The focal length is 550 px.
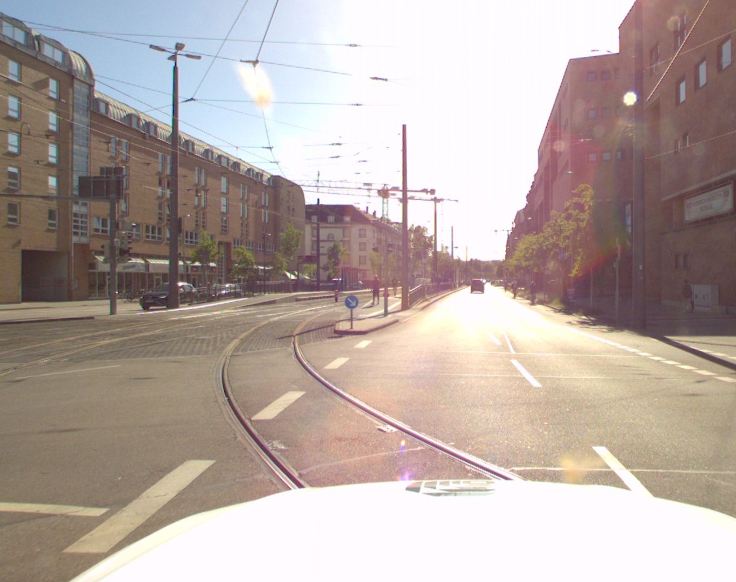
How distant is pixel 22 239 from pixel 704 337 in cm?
4966

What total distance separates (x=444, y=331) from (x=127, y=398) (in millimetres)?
11644

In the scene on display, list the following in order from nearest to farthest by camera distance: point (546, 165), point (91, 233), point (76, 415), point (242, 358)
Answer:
point (76, 415) < point (242, 358) < point (91, 233) < point (546, 165)

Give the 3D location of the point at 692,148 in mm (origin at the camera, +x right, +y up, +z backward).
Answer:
(17645, 7566, -27106)

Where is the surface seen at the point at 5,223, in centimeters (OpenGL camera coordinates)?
(-2730, 526, -4643)

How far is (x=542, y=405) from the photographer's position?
6873 mm

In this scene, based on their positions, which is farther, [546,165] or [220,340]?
[546,165]

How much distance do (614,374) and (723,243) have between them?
65.1 feet

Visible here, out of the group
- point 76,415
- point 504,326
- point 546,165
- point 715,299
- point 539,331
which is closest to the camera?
point 76,415

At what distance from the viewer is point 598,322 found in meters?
23.1

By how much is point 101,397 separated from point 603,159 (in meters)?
46.4

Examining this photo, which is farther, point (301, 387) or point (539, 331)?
point (539, 331)

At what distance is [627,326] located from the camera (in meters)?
20.5

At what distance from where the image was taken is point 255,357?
12.2 metres

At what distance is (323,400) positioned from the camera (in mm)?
7614

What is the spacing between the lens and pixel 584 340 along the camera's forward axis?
15.2 m

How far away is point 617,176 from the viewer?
4464cm

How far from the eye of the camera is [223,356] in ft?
41.8

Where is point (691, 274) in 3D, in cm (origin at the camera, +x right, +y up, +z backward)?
(1776, 88, -2758)

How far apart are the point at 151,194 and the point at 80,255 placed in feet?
39.3

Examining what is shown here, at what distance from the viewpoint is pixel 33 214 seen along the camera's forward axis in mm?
48848

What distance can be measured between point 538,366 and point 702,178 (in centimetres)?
2230

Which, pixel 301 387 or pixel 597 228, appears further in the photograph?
pixel 597 228
